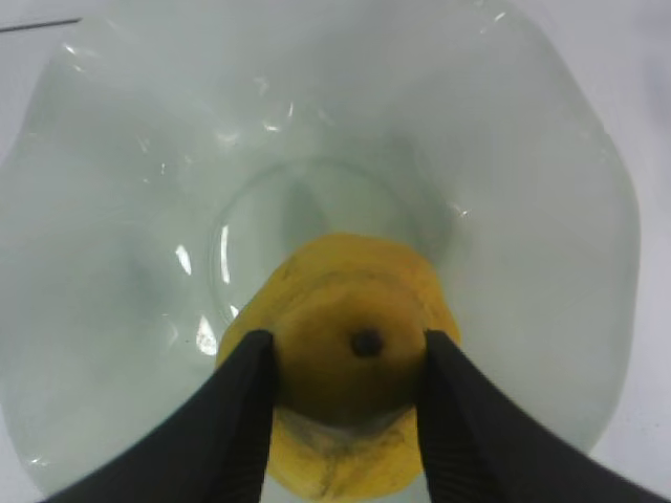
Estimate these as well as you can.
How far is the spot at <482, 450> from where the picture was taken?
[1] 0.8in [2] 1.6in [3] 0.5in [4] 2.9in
[4] 2.9in
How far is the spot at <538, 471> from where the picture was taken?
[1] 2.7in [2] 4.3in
[1] 2.7in
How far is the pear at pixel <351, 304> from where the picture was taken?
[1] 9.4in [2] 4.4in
[2] 4.4in
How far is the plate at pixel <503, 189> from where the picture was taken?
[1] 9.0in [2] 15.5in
[1] 9.0in
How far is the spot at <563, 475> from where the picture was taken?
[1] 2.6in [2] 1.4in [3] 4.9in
[1] 2.6in
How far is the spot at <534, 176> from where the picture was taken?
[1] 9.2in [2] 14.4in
[1] 9.2in
